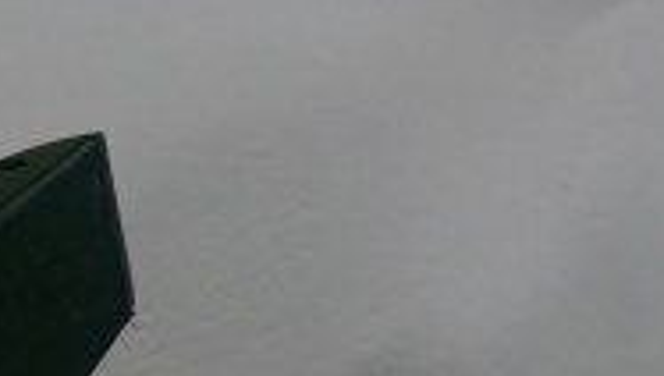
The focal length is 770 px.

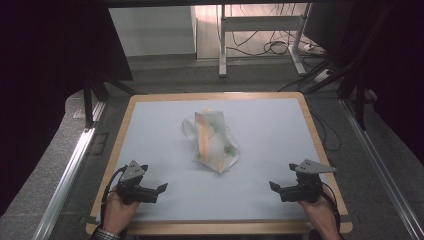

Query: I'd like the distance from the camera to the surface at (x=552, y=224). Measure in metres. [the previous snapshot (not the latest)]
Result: 0.157
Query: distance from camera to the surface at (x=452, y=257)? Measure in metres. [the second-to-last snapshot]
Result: 0.155
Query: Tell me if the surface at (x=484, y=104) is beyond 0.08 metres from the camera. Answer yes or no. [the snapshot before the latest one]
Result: yes
